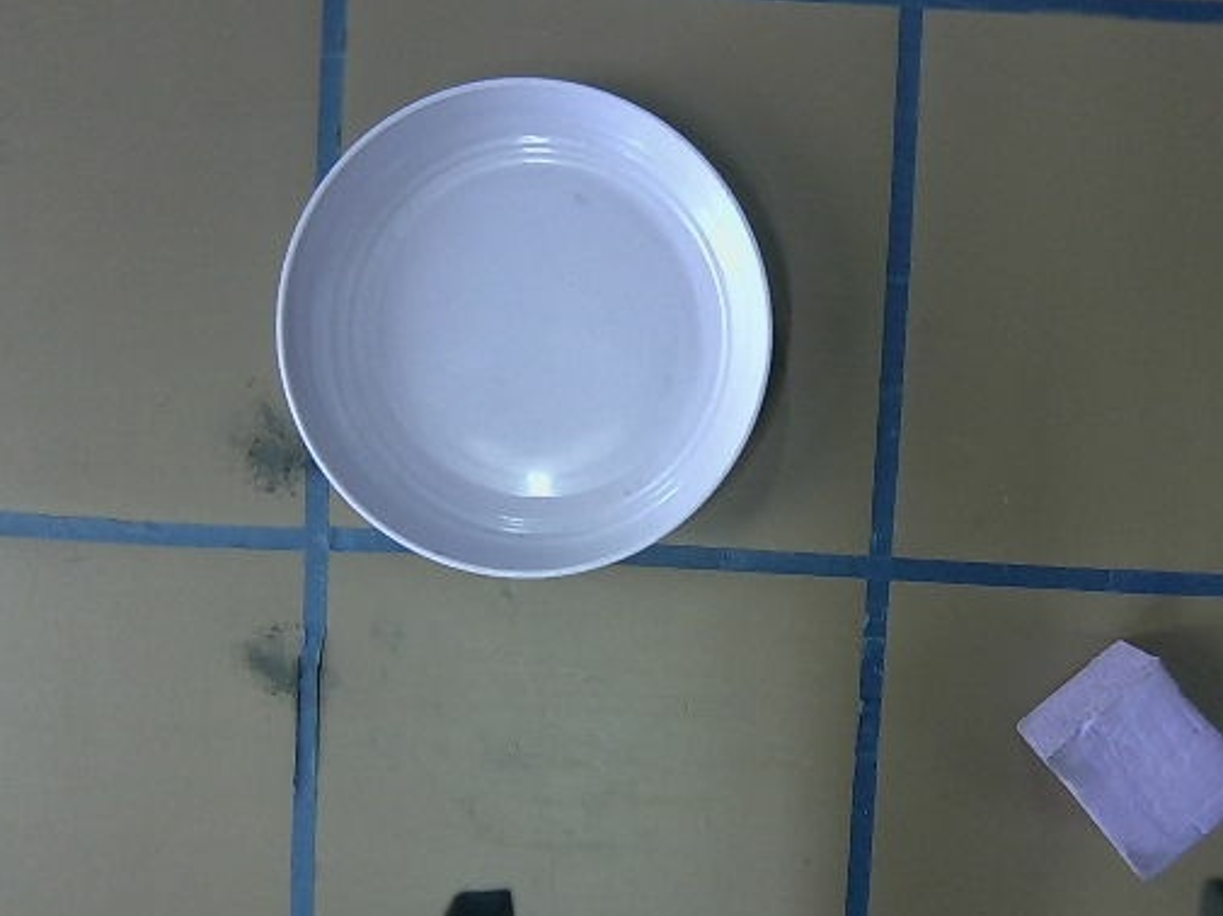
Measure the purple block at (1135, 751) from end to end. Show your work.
Physical span ≈ 7.8 cm
Endpoints: (1073, 676), (1205, 834)
Span in the image = √((1205 - 1073)² + (834 - 676)²) = 206 px
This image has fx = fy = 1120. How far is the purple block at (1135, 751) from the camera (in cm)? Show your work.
Depth = focal length × physical span / span in the image = 1120 × 7.8 / 206 = 42.4 cm
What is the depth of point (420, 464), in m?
0.47
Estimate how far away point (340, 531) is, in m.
0.48
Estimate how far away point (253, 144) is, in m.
0.47
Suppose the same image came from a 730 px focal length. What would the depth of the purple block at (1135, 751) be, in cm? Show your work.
Depth = focal length × physical span / span in the image = 730 × 7.8 / 206 = 27.6 cm
